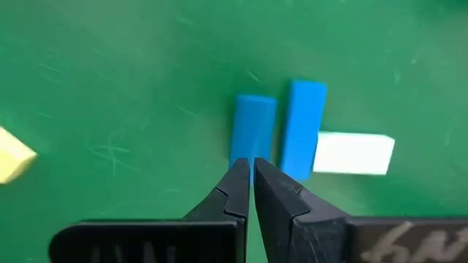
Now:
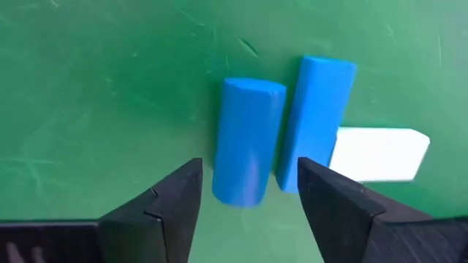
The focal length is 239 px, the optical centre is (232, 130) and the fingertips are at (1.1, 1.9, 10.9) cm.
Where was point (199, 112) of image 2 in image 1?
[220, 116]
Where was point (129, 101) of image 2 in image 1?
[175, 110]
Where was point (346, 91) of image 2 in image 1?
[321, 101]
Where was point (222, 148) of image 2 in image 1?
[235, 139]
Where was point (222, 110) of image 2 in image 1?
[235, 114]
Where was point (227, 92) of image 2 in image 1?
[239, 104]
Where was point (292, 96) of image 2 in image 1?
[285, 107]
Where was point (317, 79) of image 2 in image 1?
[300, 96]
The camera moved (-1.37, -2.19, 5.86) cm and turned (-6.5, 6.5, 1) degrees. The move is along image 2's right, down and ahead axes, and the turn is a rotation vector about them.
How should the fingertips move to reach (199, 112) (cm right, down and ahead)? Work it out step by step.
In image 1: (220, 116)
Lens distortion: small
Corrected for the turn = (220, 116) rotated by (6.5, -6.5, -1) degrees = (192, 89)
Parallax in y = 89 - 112 = -23 px
Pixels from centre = 89 - 130 = -41 px
Depth = (focal length * move down - pixels from centre * move ahead) / parallax = (239 * (-2.19) - (-41) * 5.86) / (-23) = (-523.41 - (-240.26)) / (-23) = -283.15 / (-23) = 12.3 cm
Right of the camera = (x - centre x) * depth / focal length = (199 - 232) * 12.3 / 239 = -1.7 cm
Down from the camera = (y - centre y) * depth / focal length = (112 - 130) * 12.3 / 239 = -0.9 cm
Offset = (right, down, depth) - fingertips = (-1.7, -0.9, 12.3) - (1.1, 1.9, 10.9) = (-2.8, -2.8, 1.4) cm
If I closed now, would that point be between the fingertips? no
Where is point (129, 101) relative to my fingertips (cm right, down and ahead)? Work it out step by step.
In image 1: (175, 110)
Lens distortion: small
Corrected for the turn = (175, 110) rotated by (6.5, -6.5, -1) degrees = (144, 82)
Parallax in y = 82 - 101 = -19 px
Pixels from centre = 82 - 130 = -48 px
Depth = (focal length * move down - pixels from centre * move ahead) / parallax = (239 * (-2.19) - (-48) * 5.86) / (-19) = (-523.41 - (-281.28)) / (-19) = -242.13 / (-19) = 12.7 cm
Right of the camera = (x - centre x) * depth / focal length = (129 - 232) * 12.7 / 239 = -5.5 cm
Down from the camera = (y - centre y) * depth / focal length = (101 - 130) * 12.7 / 239 = -1.5 cm
Offset = (right, down, depth) - fingertips = (-5.5, -1.5, 12.7) - (1.1, 1.9, 10.9) = (-6.6, -3.4, 1.8) cm
If I closed now, would that point be between the fingertips? no
